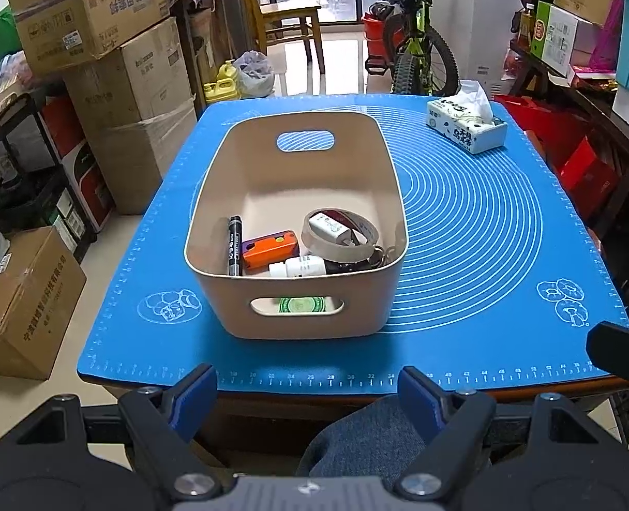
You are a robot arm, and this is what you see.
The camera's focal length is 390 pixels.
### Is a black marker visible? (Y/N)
Y

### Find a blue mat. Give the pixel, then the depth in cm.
x=480, y=231, 49.7 centimetres

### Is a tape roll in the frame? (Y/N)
Y

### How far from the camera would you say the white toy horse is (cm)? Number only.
can't see any white toy horse

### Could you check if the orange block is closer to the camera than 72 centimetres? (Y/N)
Y

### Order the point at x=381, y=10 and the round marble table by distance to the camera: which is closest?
can't see any round marble table

